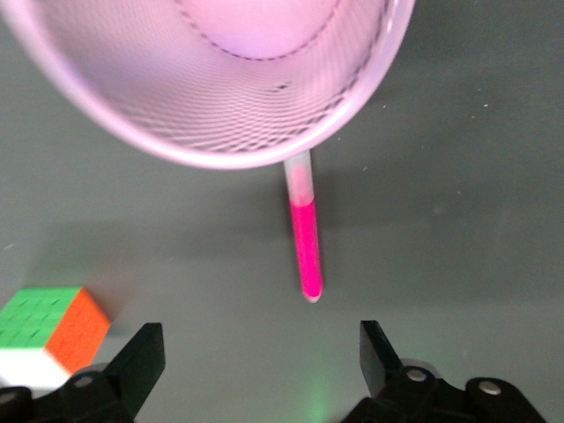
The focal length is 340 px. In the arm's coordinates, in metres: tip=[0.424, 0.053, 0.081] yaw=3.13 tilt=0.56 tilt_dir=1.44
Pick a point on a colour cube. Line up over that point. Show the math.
Colour cube: pixel (52, 335)
Spot straight below the gripper: (278, 223)
Offset right in the image ≈ -0.176 m
Offset up in the image ≈ -0.081 m
Image right, in the arm's axes = (cos(yaw), sin(yaw)) = (cos(3.13), sin(3.13)) = (-1.000, 0.012)
Image up, in the arm's axes = (-sin(yaw), cos(yaw)) = (-0.012, -1.000)
Move = offset right * image right + offset up * image up = -0.176 * (-1.000, 0.012) + (-0.081) * (-0.012, -1.000) = (0.177, 0.079) m
Goal = tip + move = (0.424, 0.053) + (0.177, 0.079) = (0.601, 0.132) m
Length of the move = sqrt(0.177^2 + 0.079^2) = 0.194 m
Lined up already (within 0.02 m)? 0.194 >= 0.02, so no
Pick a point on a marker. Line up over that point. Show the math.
Marker: pixel (307, 249)
Spot straight below the gripper: (278, 223)
Offset right in the image ≈ 0.020 m
Offset up in the image ≈ -0.016 m
Image right, in the arm's axes = (cos(yaw), sin(yaw)) = (cos(3.13), sin(3.13)) = (-1.000, 0.012)
Image up, in the arm's axes = (-sin(yaw), cos(yaw)) = (-0.012, -1.000)
Move = offset right * image right + offset up * image up = 0.020 * (-1.000, 0.012) + (-0.016) * (-0.012, -1.000) = (-0.020, 0.016) m
Goal = tip + move = (0.424, 0.053) + (-0.020, 0.016) = (0.404, 0.069) m
Length of the move = sqrt((-0.020)^2 + 0.016^2) = 0.026 m
Lined up already (within 0.02 m)? 0.026 >= 0.02, so no
